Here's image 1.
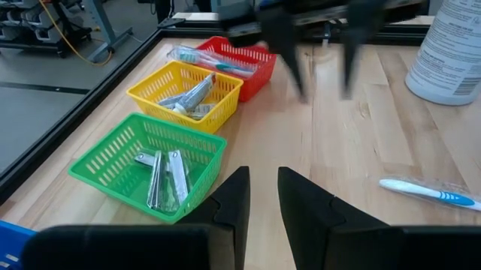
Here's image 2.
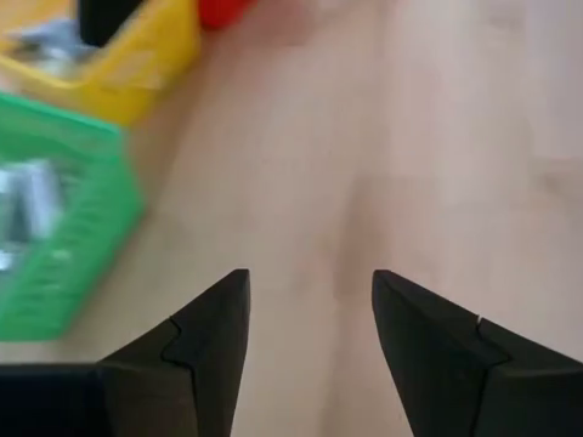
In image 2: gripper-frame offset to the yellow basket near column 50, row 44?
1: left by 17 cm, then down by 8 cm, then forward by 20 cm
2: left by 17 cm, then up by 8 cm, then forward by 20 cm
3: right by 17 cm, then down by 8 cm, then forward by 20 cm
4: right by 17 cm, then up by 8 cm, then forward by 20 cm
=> 2
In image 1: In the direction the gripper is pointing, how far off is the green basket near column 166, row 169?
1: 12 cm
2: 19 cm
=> 2
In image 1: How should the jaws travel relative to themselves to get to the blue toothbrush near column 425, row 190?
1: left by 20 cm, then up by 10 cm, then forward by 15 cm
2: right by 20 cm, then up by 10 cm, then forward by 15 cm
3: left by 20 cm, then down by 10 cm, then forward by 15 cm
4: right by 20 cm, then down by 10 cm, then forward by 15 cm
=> 4
